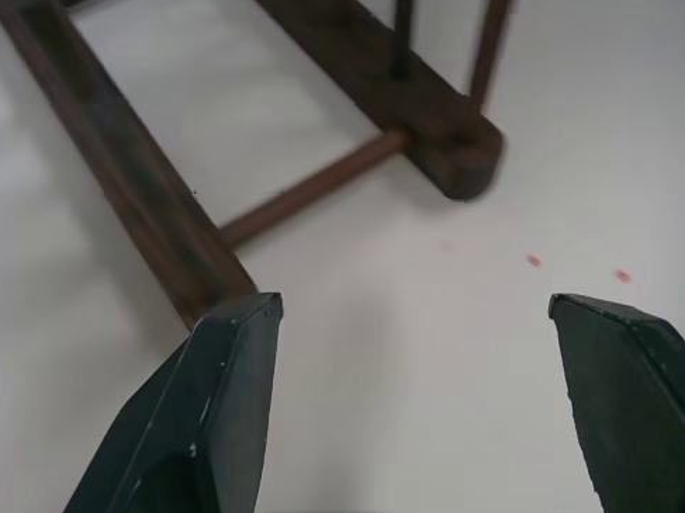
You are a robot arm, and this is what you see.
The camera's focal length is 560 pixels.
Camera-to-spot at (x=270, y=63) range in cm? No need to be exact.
~22 centimeters

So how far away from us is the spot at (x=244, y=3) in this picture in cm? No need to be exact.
~24 centimeters

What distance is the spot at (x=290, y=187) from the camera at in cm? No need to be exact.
~19 centimeters

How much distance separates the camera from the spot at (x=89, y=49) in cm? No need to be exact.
~21 centimeters

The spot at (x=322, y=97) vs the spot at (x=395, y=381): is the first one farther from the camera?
yes

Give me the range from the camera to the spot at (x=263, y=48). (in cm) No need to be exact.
~23 centimeters

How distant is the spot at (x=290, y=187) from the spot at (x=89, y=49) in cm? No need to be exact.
~10 centimeters

